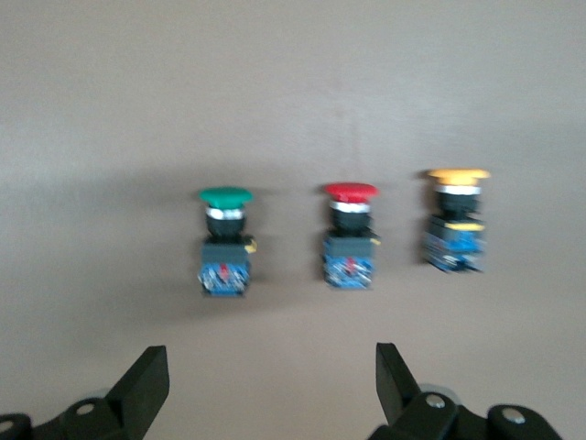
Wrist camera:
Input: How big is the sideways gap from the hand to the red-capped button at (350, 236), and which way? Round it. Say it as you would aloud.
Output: Five centimetres to the right.
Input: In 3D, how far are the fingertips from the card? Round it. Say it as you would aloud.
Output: No card in this image.
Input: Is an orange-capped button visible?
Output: Yes.
